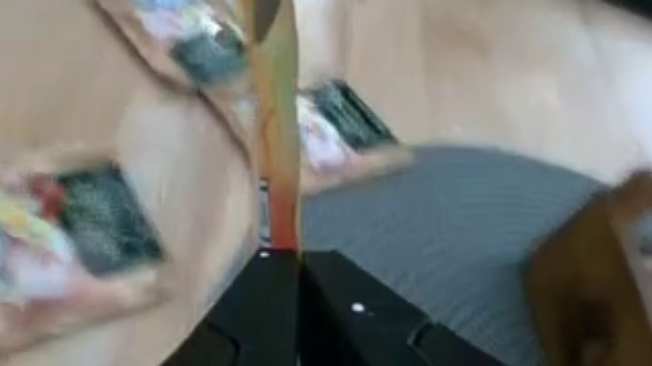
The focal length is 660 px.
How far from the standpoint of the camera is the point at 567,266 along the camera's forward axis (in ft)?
0.89

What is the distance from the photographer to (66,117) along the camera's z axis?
0.24m

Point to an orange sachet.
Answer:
(268, 25)

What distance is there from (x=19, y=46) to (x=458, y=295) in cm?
19.7

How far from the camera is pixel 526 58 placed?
43.0cm

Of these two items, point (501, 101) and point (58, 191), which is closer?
point (58, 191)

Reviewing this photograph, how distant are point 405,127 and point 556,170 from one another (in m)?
0.09

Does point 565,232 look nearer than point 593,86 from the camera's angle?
Yes

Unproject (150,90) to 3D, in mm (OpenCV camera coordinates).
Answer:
(-72, -38, 264)

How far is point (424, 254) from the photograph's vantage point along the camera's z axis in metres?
0.27

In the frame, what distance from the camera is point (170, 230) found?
0.733 feet

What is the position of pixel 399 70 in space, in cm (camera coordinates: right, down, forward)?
(3.7, -5.9, 35.6)

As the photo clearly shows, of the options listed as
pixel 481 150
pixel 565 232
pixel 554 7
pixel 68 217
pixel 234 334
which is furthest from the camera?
pixel 554 7

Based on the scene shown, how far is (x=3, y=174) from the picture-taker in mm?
207

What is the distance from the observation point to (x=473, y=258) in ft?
0.93

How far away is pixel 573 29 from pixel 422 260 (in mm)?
293

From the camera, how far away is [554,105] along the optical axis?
40.6 cm

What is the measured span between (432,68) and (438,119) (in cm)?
4.2
